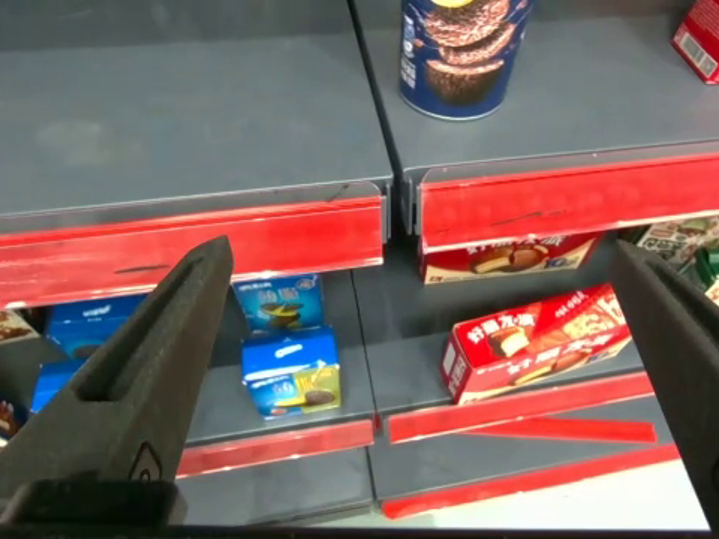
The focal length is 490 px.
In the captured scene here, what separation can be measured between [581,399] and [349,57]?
0.545 metres

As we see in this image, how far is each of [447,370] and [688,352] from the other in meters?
0.541

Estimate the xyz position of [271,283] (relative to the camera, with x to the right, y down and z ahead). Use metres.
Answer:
(-0.100, 0.017, 0.575)

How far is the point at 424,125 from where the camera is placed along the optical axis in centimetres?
27.6

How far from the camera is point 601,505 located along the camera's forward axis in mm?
1068

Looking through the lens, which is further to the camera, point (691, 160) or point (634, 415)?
point (634, 415)

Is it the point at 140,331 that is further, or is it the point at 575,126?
the point at 575,126

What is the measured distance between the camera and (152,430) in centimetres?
8.1

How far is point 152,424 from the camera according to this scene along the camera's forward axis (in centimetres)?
8.1

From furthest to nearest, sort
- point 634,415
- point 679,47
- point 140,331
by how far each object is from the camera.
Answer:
point 634,415 → point 679,47 → point 140,331

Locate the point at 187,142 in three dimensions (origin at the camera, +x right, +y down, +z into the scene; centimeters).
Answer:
(-9.3, -6.9, 27.2)

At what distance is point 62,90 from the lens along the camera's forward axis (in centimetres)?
29.9

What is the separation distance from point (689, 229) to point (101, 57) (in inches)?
28.37

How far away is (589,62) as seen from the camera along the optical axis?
30.9 centimetres

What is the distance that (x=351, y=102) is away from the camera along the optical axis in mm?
289

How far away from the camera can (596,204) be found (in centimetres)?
27.0

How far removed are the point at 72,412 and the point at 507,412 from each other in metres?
0.627

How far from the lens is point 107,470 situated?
0.067 m

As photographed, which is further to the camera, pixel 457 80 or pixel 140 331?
pixel 457 80

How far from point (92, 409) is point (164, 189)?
0.649ft

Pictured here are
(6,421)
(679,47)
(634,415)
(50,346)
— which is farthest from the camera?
(634,415)

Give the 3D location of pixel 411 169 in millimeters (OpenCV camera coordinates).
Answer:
(28, -53, 256)

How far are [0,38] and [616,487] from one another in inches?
50.90
